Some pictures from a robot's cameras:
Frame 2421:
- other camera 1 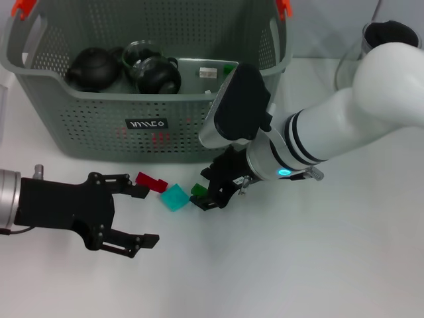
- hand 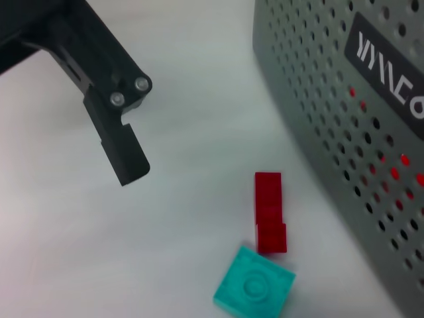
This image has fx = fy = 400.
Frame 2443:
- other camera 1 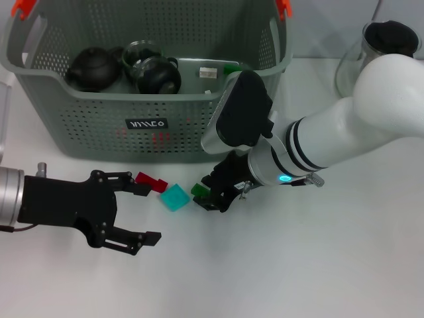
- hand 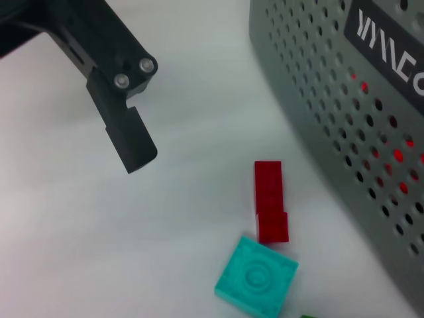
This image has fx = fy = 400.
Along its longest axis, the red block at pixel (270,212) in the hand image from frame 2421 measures 4.9 centimetres.
